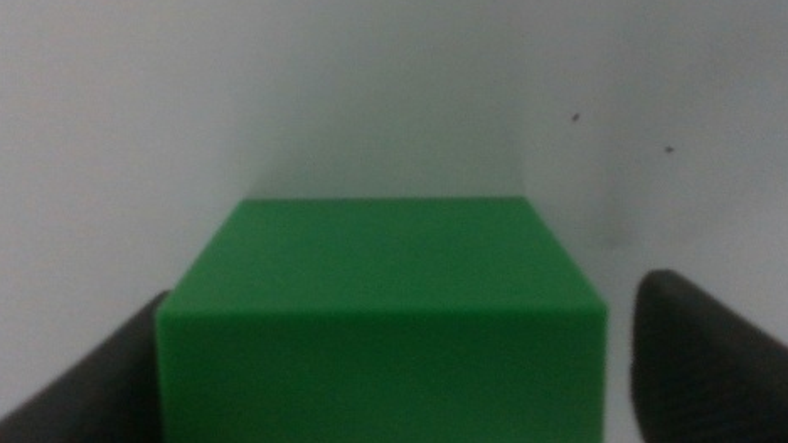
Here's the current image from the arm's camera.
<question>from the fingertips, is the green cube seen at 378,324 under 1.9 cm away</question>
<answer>no</answer>
